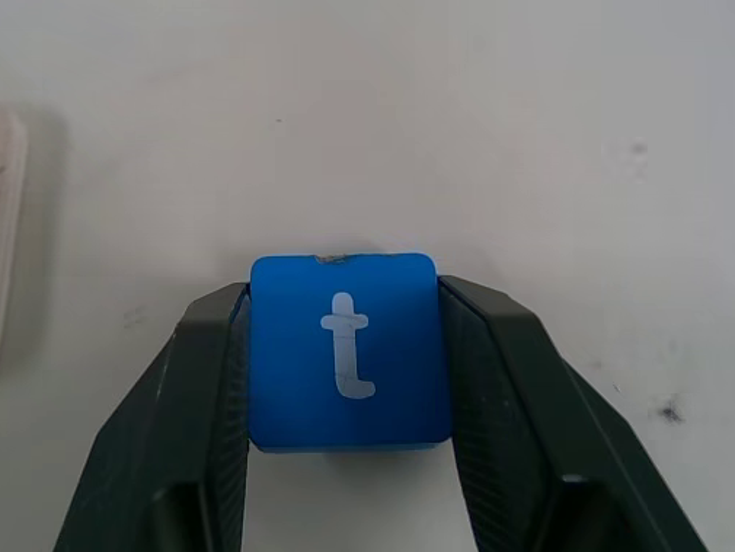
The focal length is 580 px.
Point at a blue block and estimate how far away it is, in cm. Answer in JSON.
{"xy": [348, 376], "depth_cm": 9.2}
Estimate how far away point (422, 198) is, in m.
0.127
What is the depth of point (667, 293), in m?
0.114
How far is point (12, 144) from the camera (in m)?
0.126
